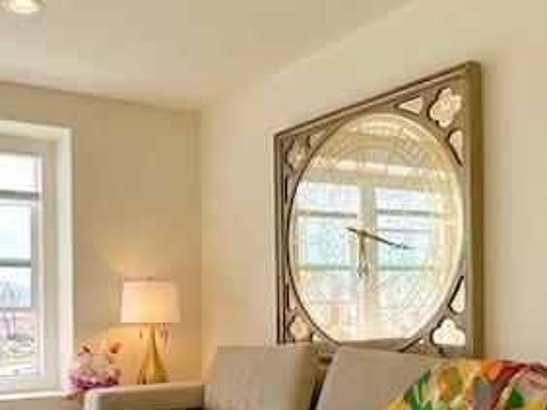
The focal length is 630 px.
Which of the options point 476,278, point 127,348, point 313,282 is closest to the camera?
point 476,278

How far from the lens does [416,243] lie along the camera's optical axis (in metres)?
3.00

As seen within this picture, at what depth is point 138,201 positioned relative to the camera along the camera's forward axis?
4.31m

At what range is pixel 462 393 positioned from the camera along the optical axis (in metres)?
2.23

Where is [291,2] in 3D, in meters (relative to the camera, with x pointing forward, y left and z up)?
(3.10, -0.06, 0.91)

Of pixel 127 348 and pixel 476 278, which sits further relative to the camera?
pixel 127 348

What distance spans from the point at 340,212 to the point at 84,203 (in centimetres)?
173

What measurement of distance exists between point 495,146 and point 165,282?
218 cm

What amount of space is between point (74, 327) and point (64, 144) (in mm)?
1233

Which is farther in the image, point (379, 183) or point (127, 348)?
point (127, 348)

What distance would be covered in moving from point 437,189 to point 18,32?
2.17 metres

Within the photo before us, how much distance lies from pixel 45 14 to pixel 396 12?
1.66 m

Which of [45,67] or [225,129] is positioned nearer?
[45,67]

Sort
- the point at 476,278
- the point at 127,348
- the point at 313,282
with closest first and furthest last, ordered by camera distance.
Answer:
the point at 476,278
the point at 313,282
the point at 127,348

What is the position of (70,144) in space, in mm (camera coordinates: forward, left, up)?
(4093, 1339, 394)

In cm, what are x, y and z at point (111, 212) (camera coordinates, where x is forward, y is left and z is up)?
(418, 110, -5)

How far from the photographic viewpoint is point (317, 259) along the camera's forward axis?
3479mm

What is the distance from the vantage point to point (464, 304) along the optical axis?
2.76 meters

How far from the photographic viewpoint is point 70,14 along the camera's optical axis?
3043 mm

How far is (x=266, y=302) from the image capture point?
385cm

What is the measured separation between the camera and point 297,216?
3.62 m

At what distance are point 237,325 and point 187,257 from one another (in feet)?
2.24

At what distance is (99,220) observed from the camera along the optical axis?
4117 millimetres
